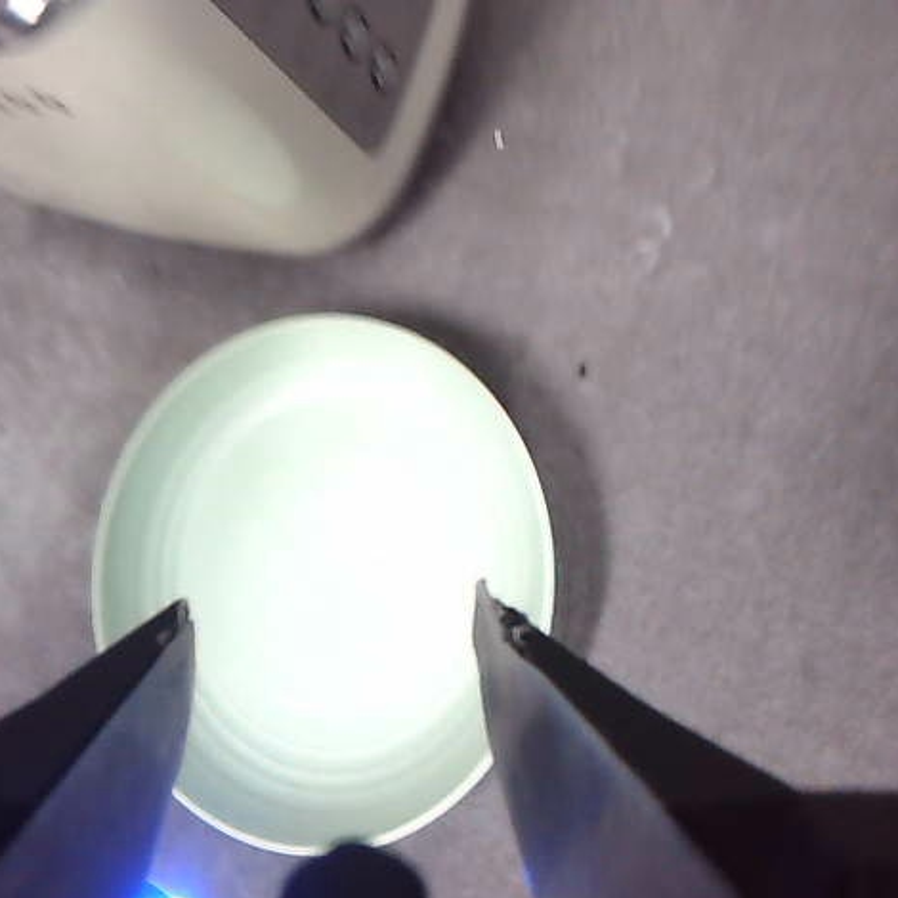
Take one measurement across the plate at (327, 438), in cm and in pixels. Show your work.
True size ~ 19.8 cm
Opposite edges: (207, 352), (451, 807)
Apparent size = sqrt((451 - 207)**2 + (807 - 352)**2) = 516 px
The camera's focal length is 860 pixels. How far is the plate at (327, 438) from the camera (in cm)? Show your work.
Distance from the camera = focal length * true size / apparent size = 860 * 19.8 / 516 = 33.0 cm
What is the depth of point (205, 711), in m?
0.345
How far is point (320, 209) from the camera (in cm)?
32.8
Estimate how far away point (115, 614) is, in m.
0.375
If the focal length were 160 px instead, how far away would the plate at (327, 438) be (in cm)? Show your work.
Distance from the camera = focal length * true size / apparent size = 160 * 19.8 / 516 = 6.1 cm
